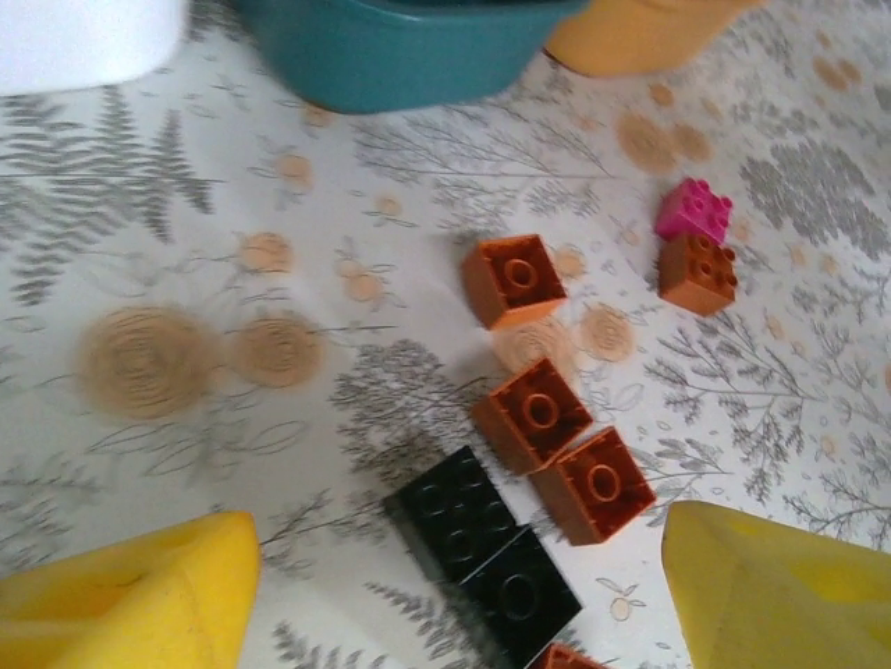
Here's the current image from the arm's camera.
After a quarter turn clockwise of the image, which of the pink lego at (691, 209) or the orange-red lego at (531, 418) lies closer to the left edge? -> the orange-red lego
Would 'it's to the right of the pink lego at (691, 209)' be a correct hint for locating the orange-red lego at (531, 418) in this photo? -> no
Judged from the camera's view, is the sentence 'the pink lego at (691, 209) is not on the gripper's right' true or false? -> false
